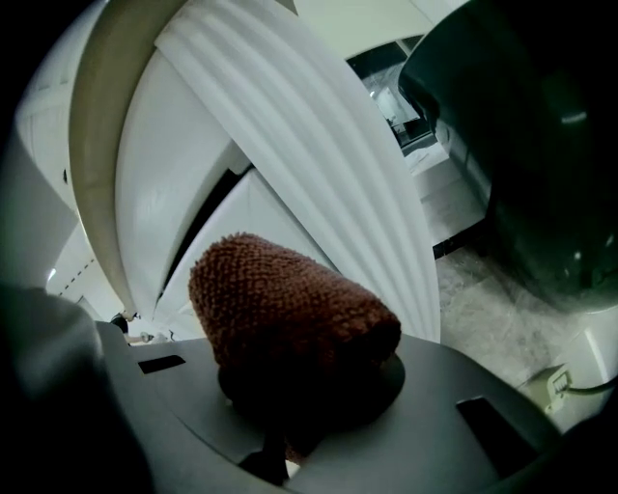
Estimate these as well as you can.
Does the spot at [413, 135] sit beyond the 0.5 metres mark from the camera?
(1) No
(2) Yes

(2)

